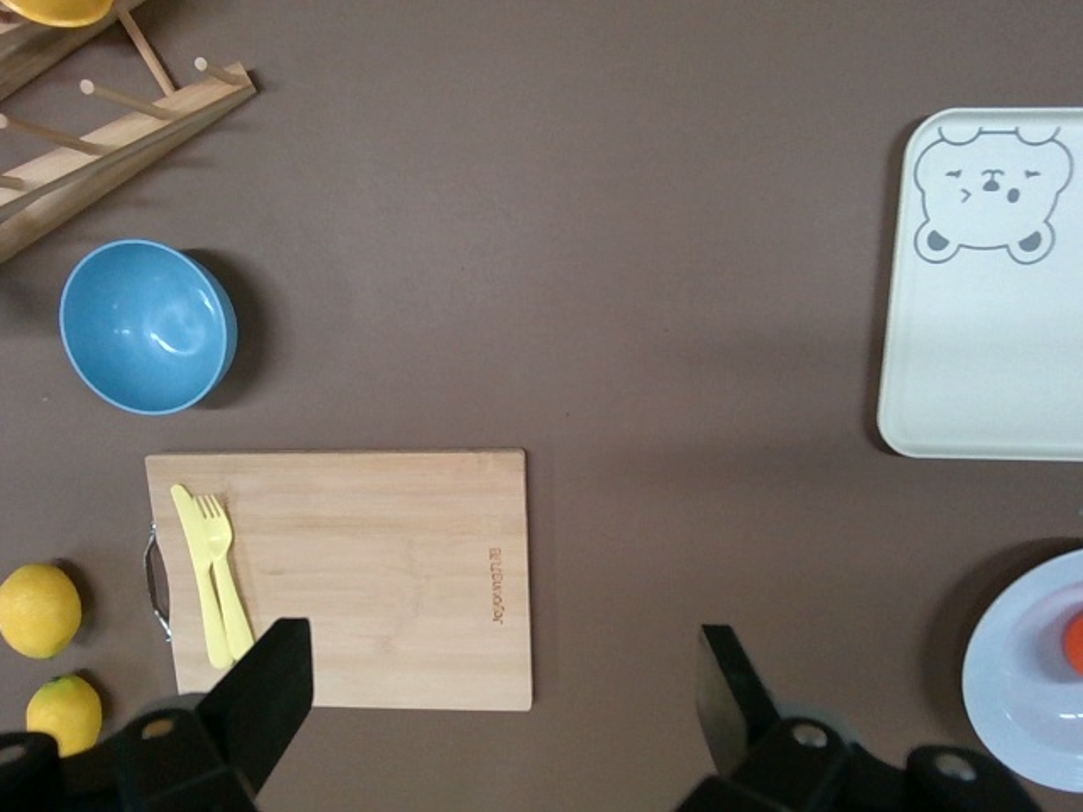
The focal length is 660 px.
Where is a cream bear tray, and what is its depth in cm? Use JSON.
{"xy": [984, 347], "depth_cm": 51.7}
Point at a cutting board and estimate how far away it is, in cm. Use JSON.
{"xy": [396, 548], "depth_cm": 56.8}
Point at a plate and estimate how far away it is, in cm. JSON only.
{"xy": [1021, 685], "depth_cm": 55.4}
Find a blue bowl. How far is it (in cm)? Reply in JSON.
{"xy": [148, 322], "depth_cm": 54.1}
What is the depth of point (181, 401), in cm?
52.4
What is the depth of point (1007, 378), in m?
0.52
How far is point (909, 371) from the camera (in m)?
0.52
